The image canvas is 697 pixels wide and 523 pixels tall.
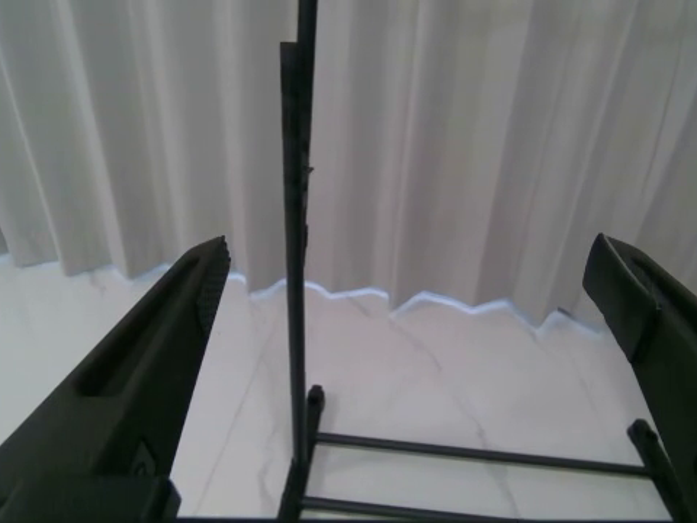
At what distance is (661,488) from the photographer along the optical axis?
87.7cm

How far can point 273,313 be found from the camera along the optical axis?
1324mm

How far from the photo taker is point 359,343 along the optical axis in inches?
48.51

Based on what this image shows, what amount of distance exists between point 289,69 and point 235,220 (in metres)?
0.901

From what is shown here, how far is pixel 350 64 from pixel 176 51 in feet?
1.395

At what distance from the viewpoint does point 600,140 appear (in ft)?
3.605

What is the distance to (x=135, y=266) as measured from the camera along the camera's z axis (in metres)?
1.425

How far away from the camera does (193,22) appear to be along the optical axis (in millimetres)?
1118

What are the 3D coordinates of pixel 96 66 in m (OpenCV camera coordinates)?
(-0.617, -0.480, 1.180)

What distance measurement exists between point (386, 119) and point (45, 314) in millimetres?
1030

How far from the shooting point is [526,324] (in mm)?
1330

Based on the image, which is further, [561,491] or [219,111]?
[219,111]

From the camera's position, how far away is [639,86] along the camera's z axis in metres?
1.046

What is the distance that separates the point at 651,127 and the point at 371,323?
0.849 metres

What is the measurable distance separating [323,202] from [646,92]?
2.729ft

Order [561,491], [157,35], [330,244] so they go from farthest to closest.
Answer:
[330,244], [157,35], [561,491]

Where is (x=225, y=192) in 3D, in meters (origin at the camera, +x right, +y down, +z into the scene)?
(-0.336, -0.189, 1.317)

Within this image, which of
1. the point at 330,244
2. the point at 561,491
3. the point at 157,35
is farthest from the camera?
the point at 330,244

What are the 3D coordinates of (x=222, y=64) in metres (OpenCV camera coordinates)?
(-0.301, -0.474, 1.148)

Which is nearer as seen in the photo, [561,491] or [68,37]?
[561,491]

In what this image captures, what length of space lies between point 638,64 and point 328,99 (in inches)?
28.20

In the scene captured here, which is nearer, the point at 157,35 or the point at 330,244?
the point at 157,35

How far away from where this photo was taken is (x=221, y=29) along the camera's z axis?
111.0cm
